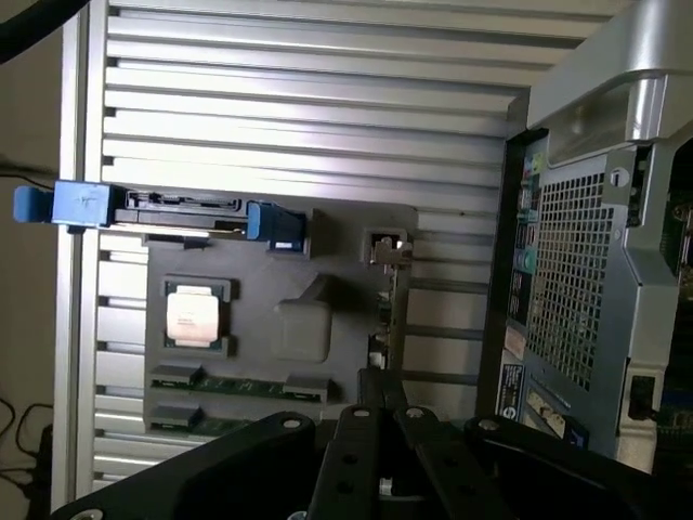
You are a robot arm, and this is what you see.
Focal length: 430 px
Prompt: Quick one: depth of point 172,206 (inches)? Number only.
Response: 7.9

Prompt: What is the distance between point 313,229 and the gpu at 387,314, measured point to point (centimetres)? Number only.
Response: 8.7

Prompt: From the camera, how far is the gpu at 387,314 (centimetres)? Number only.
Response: 27.8

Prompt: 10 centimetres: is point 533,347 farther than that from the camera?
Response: yes

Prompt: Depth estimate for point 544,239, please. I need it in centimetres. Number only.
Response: 28.1

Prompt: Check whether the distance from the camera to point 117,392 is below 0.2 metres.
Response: no

